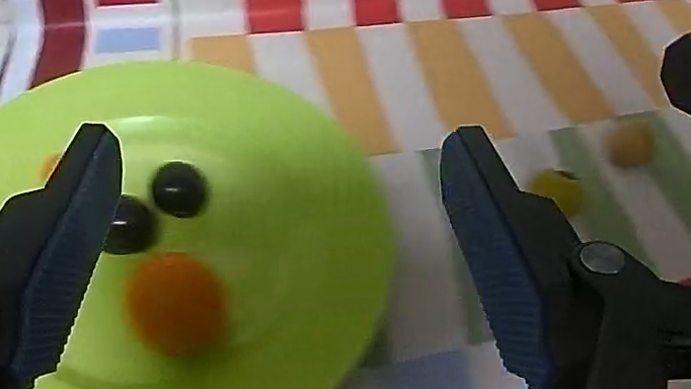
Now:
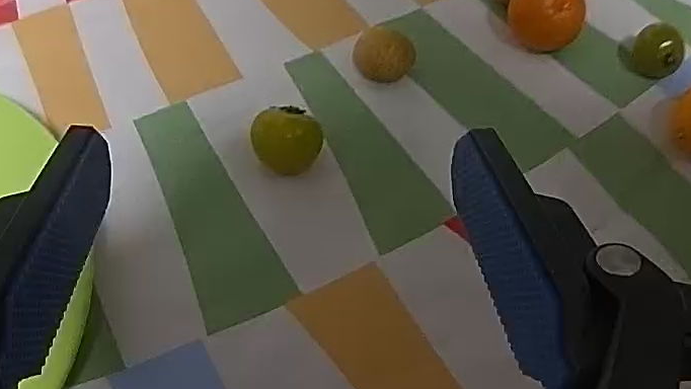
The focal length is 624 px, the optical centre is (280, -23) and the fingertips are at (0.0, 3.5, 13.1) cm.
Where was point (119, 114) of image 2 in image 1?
[405, 142]
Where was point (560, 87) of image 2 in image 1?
out of view
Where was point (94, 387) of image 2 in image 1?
[366, 374]
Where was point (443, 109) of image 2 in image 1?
[666, 202]
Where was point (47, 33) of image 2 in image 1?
[336, 50]
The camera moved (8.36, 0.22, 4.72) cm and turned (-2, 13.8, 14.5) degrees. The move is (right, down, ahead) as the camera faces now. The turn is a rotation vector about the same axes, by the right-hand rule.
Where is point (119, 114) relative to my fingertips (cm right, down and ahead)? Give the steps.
Match in image 1: (405, 142)
Lens distortion: too large to triangulate
Estimated depth ≈ 28.3 cm
Right of the camera ≈ -7.6 cm
Down from the camera ≈ 6.5 cm
Offset = (right, down, depth) − fingertips = (-7.6, 6.5, 28.3) − (0.0, 3.5, 13.1) = (-7.6, 3.0, 15.2) cm
Would the fingertips close on that exact spot? no
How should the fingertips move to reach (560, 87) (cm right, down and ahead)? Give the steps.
Match in image 1: out of view, so can't triangulate
Estimated depth ≈ 27.5 cm
Right of the camera ≈ 13.5 cm
Down from the camera ≈ 5.3 cm
Offset = (right, down, depth) − fingertips = (13.5, 5.3, 27.5) − (0.0, 3.5, 13.1) = (13.5, 1.8, 14.4) cm
Would the fingertips close on that exact spot? no
